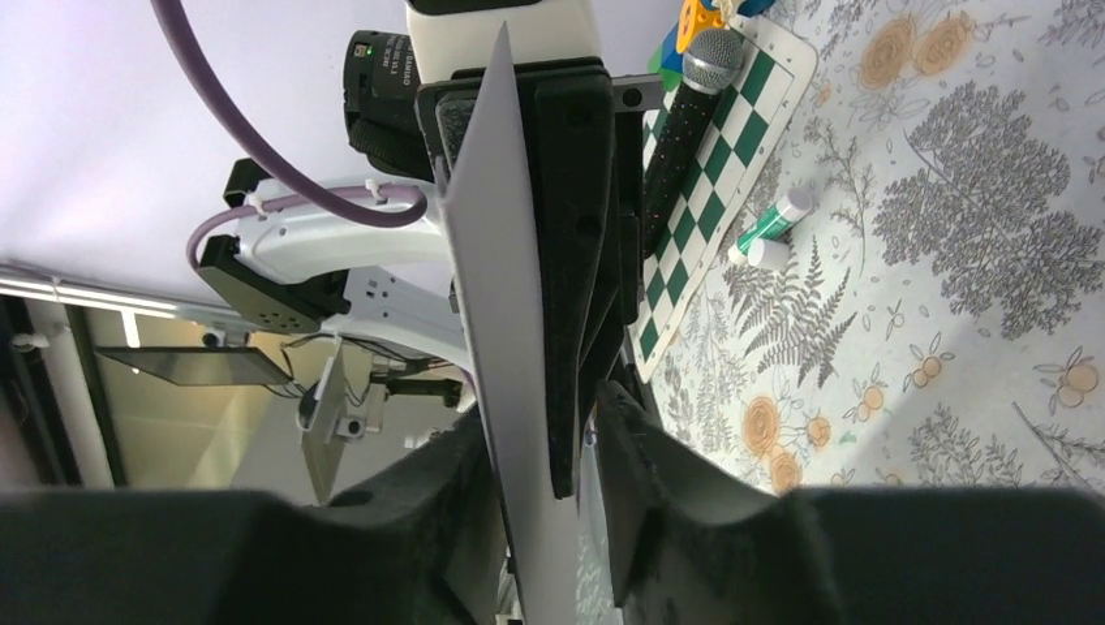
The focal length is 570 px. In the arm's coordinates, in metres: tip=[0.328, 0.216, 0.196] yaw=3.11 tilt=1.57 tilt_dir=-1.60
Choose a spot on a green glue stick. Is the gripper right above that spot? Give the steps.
Green glue stick: at (792, 207)
Where the gripper would land: (1096, 474)
Offset right in the picture ≈ -0.057 m
Offset up in the picture ≈ 0.203 m
Picture right, in the arm's axes = (cos(yaw), sin(yaw)) = (cos(3.11), sin(3.11)) = (-1.000, 0.032)
Picture up, in the arm's axes = (-sin(yaw), cos(yaw)) = (-0.032, -1.000)
Move = offset right × picture right + offset up × picture up = -0.057 × (-1.000, 0.032) + 0.203 × (-0.032, -1.000) = (0.051, -0.205) m
Target = tip + move = (0.328, 0.216) + (0.051, -0.205) = (0.379, 0.011) m
Distance to move = √(0.051² + (-0.205)²) = 0.211 m
Lined up (within 0.02 m)? 0.211 ≥ 0.02, so no
